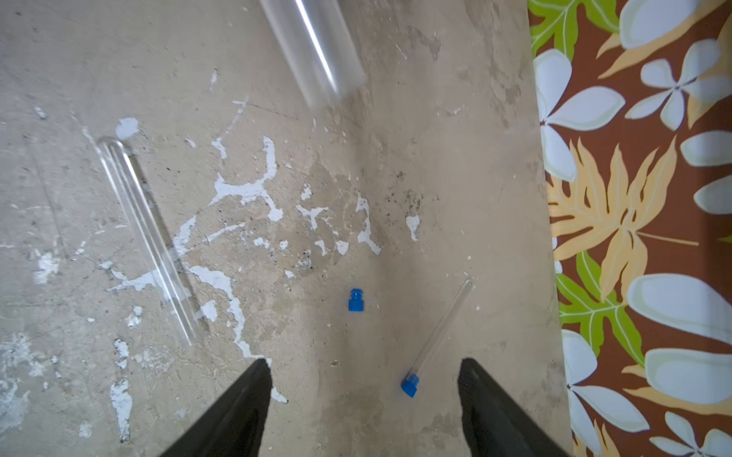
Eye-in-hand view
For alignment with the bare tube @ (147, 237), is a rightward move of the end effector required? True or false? false
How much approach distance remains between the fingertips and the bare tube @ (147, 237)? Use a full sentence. Depth-wise, along the approach, the bare tube @ (147, 237) lies in front of the fingers by 10.4 centimeters.
